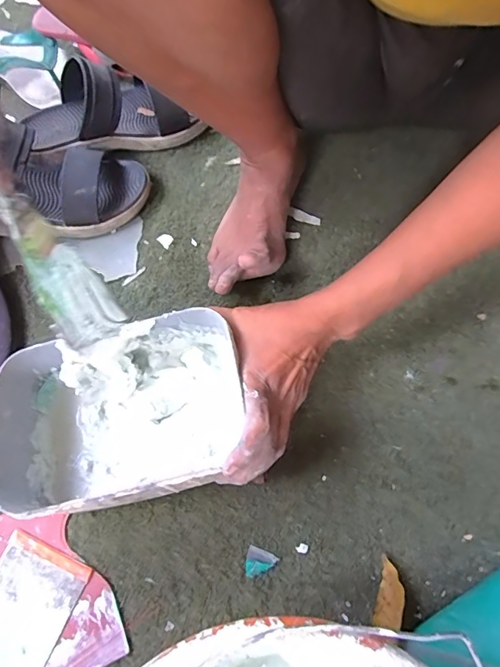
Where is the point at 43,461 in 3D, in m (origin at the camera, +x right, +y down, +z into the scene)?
(-0.181, 0.112, 0.394)

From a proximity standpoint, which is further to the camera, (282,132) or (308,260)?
(308,260)

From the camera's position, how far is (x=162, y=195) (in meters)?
0.54

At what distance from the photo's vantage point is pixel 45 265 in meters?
0.33

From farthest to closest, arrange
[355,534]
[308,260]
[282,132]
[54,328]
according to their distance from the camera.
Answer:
[308,260] > [282,132] > [355,534] > [54,328]

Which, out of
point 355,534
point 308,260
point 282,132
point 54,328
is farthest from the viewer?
point 308,260

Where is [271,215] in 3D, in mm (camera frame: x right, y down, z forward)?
(22, -120, 463)

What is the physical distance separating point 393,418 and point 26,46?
0.69 meters

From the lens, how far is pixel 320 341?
368 mm

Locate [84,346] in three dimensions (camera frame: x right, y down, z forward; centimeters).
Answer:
(-13.1, 1.0, 36.0)

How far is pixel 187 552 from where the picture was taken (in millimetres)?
387

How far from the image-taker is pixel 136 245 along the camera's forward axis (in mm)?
511

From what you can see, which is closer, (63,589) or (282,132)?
(63,589)

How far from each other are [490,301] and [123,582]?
0.44 metres

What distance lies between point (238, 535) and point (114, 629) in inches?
4.82

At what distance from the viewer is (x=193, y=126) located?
0.55 m

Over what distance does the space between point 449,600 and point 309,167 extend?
0.46 metres

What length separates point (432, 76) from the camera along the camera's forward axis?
372 mm

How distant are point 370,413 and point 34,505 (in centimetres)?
30.1

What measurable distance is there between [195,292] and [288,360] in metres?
0.17

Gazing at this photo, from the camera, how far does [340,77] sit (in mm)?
347

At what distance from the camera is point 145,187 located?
1.702 ft

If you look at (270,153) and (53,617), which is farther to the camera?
(270,153)
